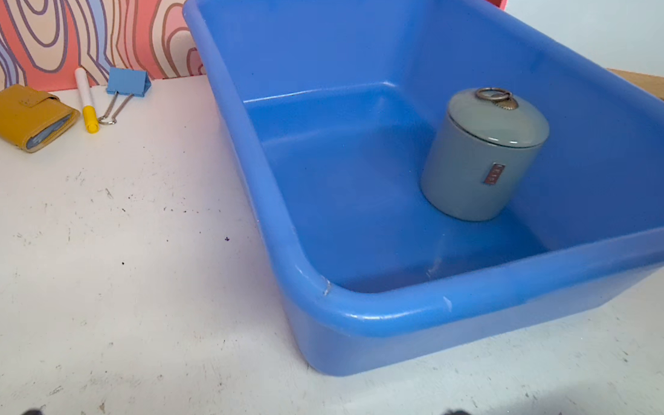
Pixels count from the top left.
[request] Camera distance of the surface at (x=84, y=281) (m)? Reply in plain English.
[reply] Seen from the camera, the surface at (x=84, y=281) lies at a depth of 0.297 metres.
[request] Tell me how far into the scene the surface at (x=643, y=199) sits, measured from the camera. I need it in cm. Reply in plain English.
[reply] The depth of the surface at (x=643, y=199) is 35.1 centimetres.
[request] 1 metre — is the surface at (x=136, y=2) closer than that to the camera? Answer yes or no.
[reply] Yes
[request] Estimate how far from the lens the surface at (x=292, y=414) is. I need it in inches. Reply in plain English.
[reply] The z-distance from the camera to the surface at (x=292, y=414) is 10.4 inches.
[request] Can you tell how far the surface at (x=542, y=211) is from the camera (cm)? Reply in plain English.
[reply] The surface at (x=542, y=211) has a depth from the camera of 41.9 centimetres.
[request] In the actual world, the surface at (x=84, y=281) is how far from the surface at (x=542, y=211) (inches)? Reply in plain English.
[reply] The straight-line distance between the surface at (x=84, y=281) and the surface at (x=542, y=211) is 16.0 inches.
